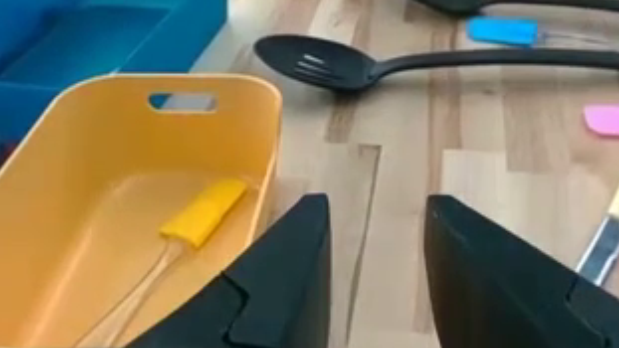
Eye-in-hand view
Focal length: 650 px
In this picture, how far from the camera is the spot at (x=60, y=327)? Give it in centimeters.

37.0

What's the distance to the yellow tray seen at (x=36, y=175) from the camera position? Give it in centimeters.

37.8

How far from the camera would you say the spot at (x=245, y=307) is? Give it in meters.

0.069

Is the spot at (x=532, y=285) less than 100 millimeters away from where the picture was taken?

yes

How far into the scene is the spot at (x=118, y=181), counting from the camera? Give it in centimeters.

44.7

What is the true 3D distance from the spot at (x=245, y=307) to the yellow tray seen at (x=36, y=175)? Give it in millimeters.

345

